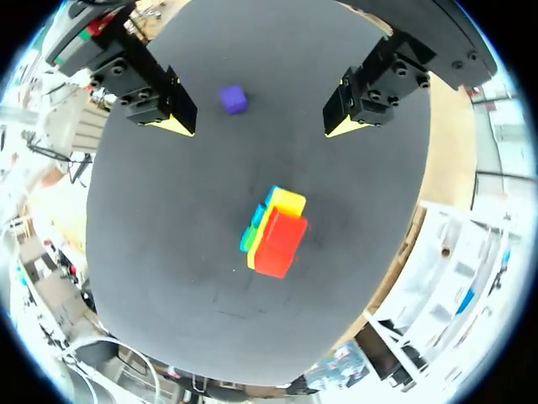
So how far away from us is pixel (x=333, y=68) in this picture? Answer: I'd estimate 0.241 metres.
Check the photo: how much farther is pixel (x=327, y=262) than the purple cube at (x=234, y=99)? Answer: 0.072 metres more distance.
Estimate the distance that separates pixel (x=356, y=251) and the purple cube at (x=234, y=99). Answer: roughly 0.327 metres
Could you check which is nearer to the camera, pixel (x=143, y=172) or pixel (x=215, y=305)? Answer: It's pixel (x=143, y=172).
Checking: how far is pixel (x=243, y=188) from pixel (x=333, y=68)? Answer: That's roughly 0.277 metres.
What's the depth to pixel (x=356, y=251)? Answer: I'd estimate 0.288 metres.
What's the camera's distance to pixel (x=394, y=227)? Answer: Somewhere near 0.286 metres.
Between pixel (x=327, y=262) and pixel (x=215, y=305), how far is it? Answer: Straight line: 0.225 metres.
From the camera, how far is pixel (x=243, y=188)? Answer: Roughly 0.261 metres from the viewpoint.
